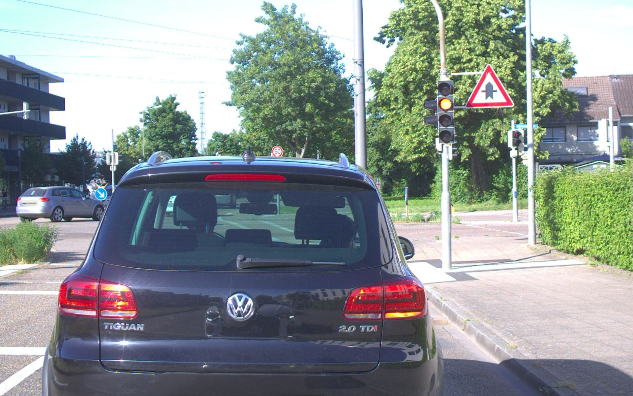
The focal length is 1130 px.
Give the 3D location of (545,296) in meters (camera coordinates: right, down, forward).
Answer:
(2.92, 1.29, 14.26)

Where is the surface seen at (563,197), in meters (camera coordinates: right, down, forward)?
(4.75, 0.07, 21.57)

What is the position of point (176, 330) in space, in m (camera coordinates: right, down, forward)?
(-0.58, 0.57, 4.71)

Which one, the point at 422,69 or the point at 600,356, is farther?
the point at 422,69

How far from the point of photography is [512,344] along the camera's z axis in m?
10.3

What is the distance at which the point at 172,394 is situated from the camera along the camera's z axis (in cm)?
463

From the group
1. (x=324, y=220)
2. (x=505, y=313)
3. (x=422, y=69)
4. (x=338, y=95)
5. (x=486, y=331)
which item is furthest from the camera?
(x=338, y=95)

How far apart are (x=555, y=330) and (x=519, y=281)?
230 inches

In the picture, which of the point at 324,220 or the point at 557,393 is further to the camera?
the point at 557,393

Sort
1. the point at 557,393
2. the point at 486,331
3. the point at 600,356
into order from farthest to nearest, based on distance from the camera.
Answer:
the point at 486,331 > the point at 600,356 > the point at 557,393

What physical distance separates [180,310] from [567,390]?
4071mm

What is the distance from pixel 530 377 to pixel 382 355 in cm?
449

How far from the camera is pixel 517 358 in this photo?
9.48 meters

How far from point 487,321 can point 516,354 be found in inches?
88.8

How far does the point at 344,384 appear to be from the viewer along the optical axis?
4665mm

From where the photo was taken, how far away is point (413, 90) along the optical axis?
169 feet

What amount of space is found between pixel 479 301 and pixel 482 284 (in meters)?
2.65

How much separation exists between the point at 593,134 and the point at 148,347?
6888 centimetres

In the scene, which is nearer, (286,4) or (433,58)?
(433,58)

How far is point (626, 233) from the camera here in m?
17.2

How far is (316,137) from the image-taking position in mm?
68922

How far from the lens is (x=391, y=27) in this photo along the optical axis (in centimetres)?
5290

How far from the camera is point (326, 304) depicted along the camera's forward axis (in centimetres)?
468
